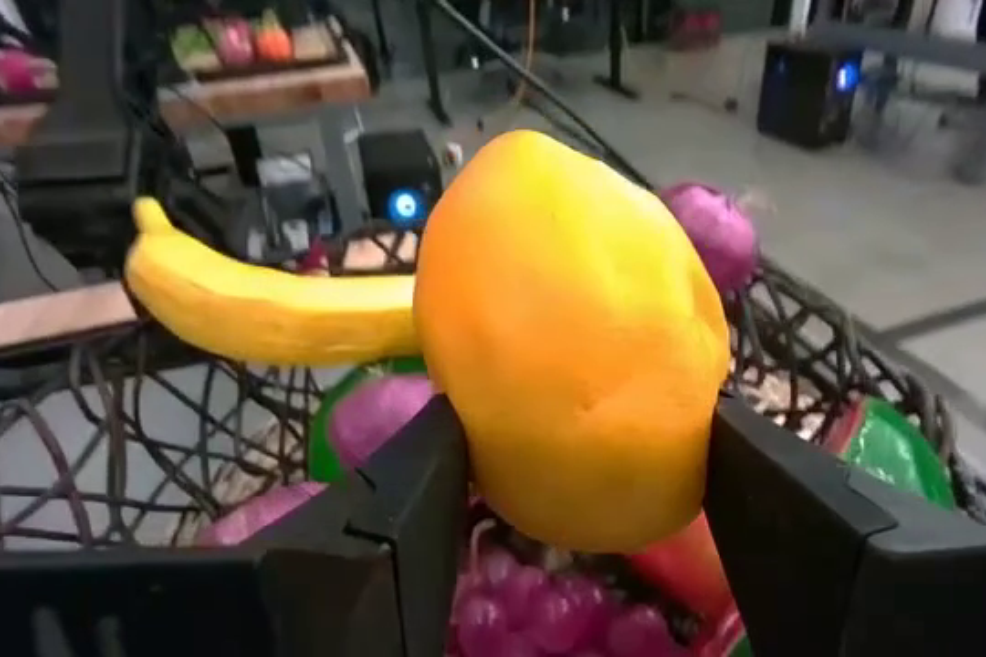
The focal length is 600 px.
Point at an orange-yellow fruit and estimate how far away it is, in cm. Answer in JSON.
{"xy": [570, 322], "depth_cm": 8.3}
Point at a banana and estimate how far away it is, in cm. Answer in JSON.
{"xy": [265, 316], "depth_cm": 23.2}
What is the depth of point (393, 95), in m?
3.92
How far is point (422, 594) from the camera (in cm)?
7.3
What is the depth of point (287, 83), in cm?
116.9
